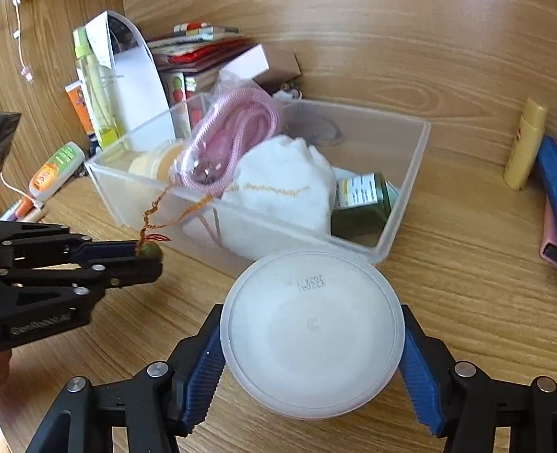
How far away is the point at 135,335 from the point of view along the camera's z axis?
185 millimetres

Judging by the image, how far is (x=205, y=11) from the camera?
13.80 inches

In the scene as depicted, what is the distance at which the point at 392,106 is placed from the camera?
322mm

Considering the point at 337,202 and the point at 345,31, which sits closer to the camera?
the point at 337,202

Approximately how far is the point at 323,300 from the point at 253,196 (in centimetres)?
9.2

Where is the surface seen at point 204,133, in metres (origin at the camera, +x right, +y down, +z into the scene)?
(-0.059, -0.073, 0.220)

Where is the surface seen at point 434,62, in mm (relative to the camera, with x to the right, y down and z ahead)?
(168, -186, 260)

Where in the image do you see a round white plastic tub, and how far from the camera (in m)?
(314, 331), 0.095 m

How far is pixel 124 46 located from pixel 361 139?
315 millimetres

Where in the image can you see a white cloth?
[285,192]

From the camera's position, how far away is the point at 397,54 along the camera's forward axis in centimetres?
27.9

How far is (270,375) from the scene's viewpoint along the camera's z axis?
0.287 ft

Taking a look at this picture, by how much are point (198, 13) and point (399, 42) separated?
0.30 m

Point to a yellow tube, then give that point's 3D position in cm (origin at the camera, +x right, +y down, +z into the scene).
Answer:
(526, 143), at (24.3, -8.7, 21.1)

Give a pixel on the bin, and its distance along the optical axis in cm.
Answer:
(401, 207), 13.9 cm

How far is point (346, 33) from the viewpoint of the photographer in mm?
292

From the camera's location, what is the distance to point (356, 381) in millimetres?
84

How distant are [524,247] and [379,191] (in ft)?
0.50

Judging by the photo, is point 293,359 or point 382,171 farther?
point 382,171

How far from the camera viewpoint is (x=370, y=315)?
96mm

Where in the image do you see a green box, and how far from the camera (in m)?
(362, 201), 0.184 m

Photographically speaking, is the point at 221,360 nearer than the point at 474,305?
Yes
